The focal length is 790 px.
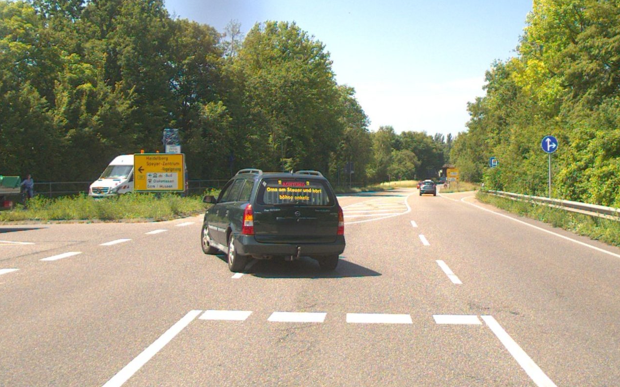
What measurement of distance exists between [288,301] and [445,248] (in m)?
7.21

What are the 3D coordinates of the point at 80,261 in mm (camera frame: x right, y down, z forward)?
(-3786, 1063, 13459)

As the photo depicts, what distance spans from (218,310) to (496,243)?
976 cm

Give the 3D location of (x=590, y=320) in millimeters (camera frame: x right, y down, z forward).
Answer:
(2943, 1280, 8212)

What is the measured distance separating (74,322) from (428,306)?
384 centimetres

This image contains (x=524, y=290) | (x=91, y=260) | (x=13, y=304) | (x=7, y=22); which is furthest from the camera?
(x=7, y=22)

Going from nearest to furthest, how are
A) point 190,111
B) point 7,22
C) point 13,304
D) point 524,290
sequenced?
point 13,304, point 524,290, point 7,22, point 190,111

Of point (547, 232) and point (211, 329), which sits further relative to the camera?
point (547, 232)

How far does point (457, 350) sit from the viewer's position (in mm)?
6784

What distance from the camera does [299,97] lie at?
252 feet

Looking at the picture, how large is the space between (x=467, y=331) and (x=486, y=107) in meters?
55.2

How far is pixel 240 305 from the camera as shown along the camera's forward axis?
355 inches

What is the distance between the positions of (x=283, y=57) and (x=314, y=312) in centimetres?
6888

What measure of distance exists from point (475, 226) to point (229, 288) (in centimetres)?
1396

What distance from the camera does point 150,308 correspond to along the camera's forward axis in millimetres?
8916

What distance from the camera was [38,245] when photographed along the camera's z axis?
16.7 m

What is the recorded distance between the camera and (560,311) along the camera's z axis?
874cm

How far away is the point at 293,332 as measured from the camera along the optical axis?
25.0ft

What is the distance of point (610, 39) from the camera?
32899mm

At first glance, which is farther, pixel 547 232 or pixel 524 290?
pixel 547 232

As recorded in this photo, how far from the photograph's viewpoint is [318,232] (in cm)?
1138

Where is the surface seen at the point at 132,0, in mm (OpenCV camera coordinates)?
(-11416, -11828, 51572)
